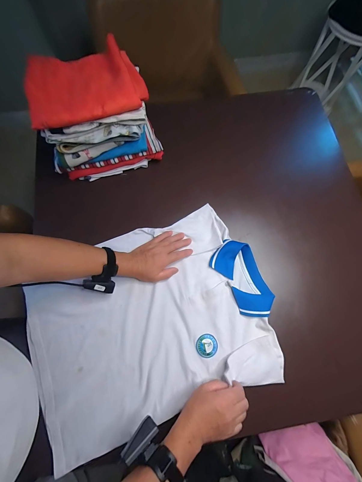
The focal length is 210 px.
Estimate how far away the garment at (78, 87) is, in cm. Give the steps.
Edges: (28, 110), (143, 79)
True span ~ 26.9 cm
Span in pixels = sqrt((143 - 28)**2 + (110 - 79)**2) = 119 px
Depth = focal length * true span / span in pixels = 210 * 26.9 / 119 = 47.5 cm
